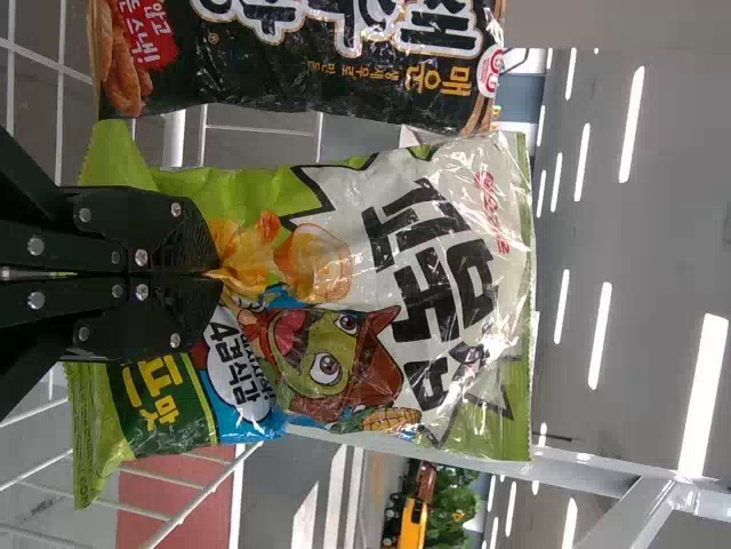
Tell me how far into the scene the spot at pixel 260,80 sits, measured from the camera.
~22cm
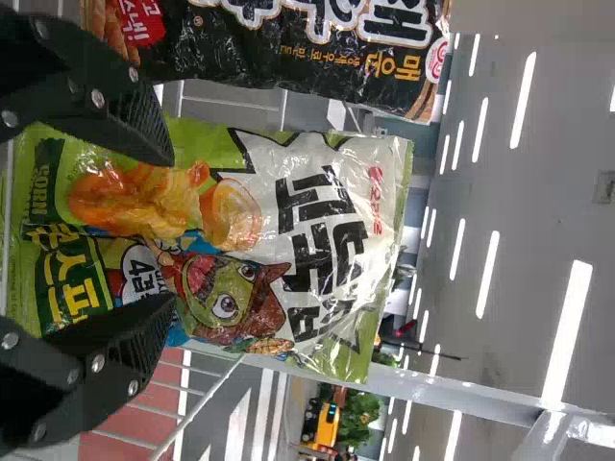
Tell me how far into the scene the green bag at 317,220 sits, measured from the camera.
~22cm
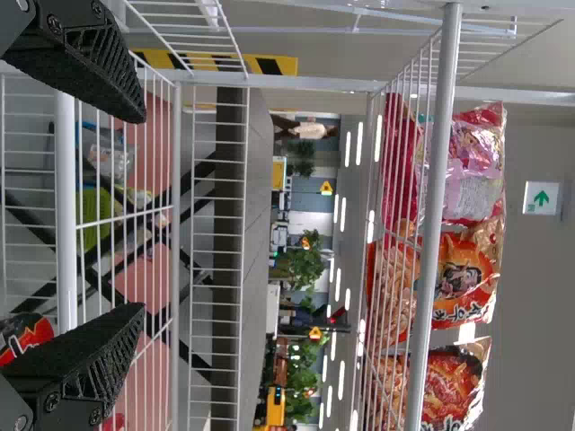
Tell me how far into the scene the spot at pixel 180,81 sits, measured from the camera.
~49cm
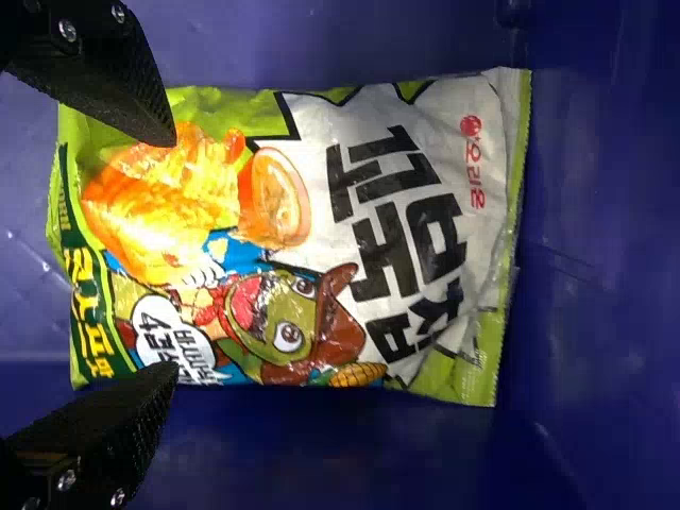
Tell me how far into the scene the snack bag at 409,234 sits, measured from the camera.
~19cm
